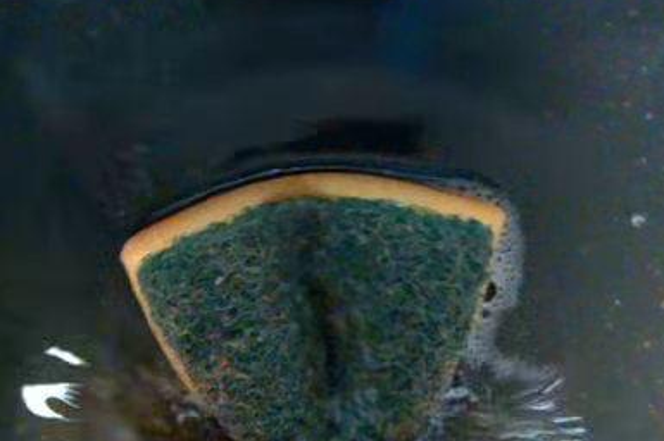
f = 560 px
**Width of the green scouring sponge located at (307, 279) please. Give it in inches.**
Roughly 1.9 in.

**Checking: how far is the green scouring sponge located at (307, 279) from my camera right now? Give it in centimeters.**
That's 7.6 cm.

